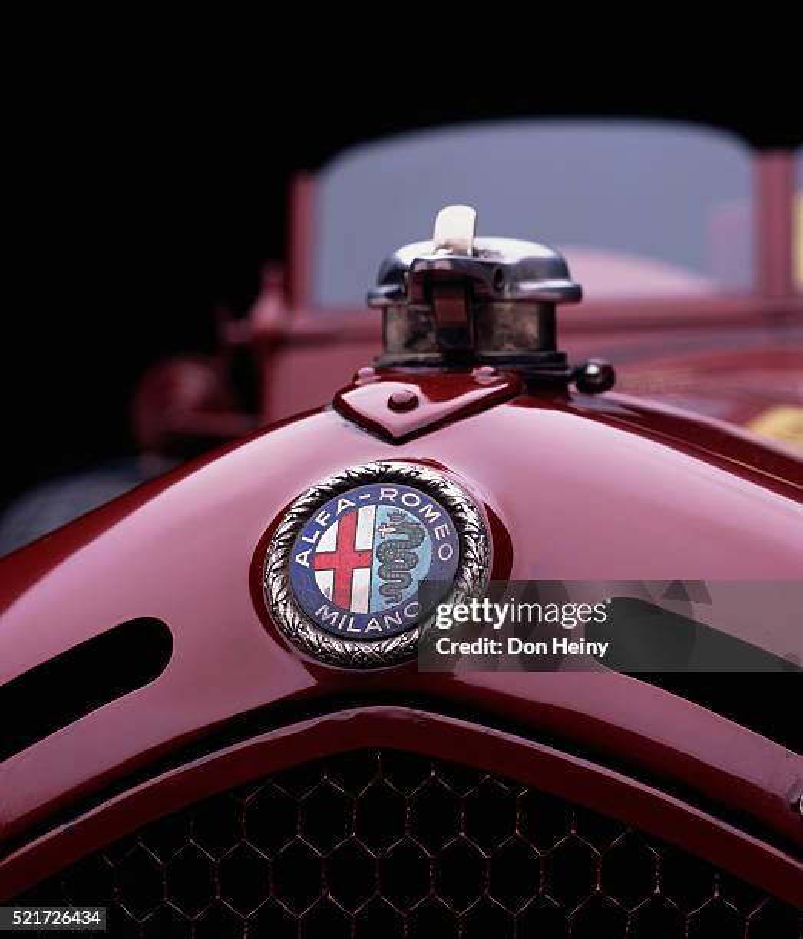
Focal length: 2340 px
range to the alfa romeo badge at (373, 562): 75.9 cm
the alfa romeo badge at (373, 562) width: 7.5 cm
